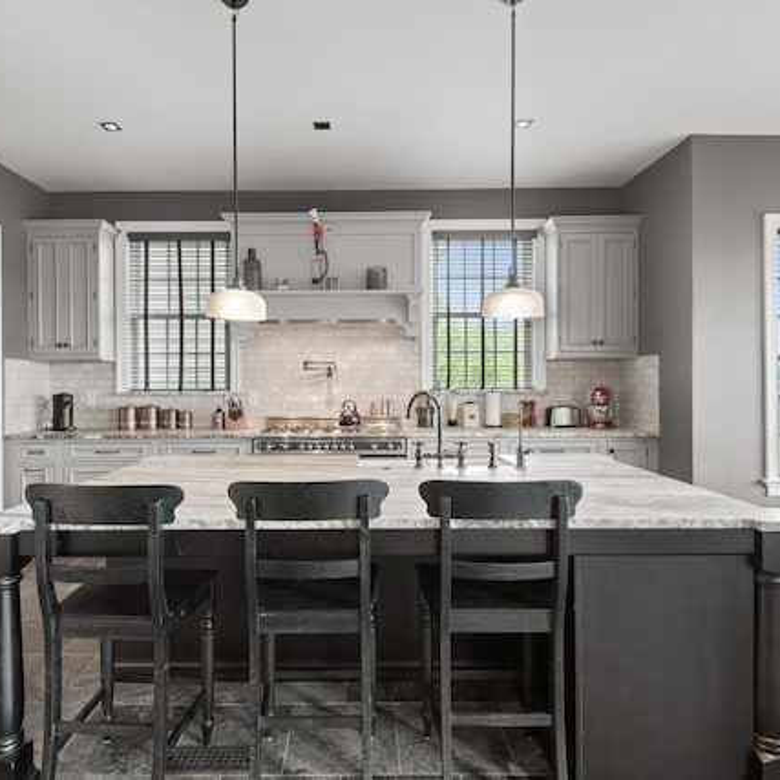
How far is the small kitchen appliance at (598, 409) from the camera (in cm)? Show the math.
Edge pixels: (600, 385), (600, 428)
True span ≈ 35.4 cm
Span in the image = 428 - 385 = 43 px
Focal length ≈ 640 px
Distance = focal length * true span / span in the image = 640 * 35.4 / 43 = 526.9 cm
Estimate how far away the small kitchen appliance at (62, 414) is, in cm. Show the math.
Edge pixels: (62, 392), (63, 431)
True span ≈ 31.8 cm
Span in the image = sqrt((63 - 62)^2 + (431 - 392)^2) = 39 px
Distance = focal length * true span / span in the image = 640 * 31.8 / 39 = 521.8 cm
